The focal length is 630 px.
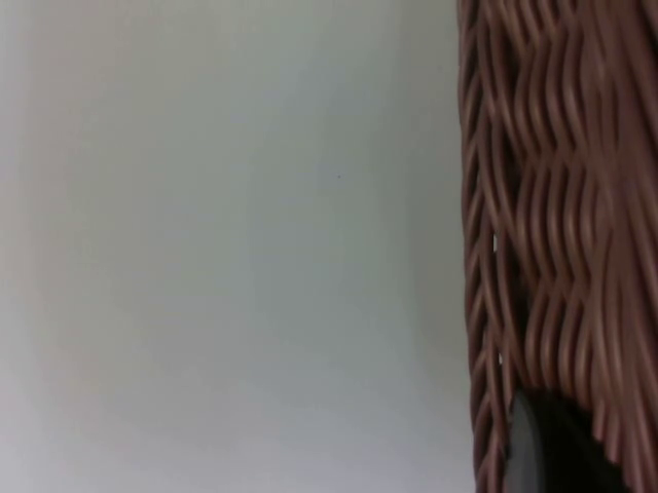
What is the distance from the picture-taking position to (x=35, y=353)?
0.797 ft

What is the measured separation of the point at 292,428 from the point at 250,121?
0.455 ft

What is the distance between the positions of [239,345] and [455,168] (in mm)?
142

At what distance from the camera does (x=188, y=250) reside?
26.8 cm

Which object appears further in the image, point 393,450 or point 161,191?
point 393,450

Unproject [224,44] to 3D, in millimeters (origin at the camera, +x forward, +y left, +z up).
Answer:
(281, 48, 94)

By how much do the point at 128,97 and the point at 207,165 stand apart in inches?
1.65

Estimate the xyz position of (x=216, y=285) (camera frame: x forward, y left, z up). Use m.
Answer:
(0.272, 0.050, -0.012)

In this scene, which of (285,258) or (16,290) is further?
(285,258)

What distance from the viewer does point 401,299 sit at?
12.12 inches

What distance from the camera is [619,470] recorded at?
110mm

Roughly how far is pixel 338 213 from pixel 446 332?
0.270 ft

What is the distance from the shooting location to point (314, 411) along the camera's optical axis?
0.286 metres

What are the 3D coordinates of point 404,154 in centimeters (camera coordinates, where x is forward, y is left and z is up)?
(31.3, -3.6, 5.1)

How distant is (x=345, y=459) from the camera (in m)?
0.291

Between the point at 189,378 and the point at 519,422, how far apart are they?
0.170 metres

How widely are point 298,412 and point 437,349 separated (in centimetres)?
7.8

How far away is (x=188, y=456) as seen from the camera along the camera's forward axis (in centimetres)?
26.3

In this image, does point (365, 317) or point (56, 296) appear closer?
point (56, 296)

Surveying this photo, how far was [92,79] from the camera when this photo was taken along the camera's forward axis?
25.8cm

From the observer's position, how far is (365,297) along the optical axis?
0.985ft
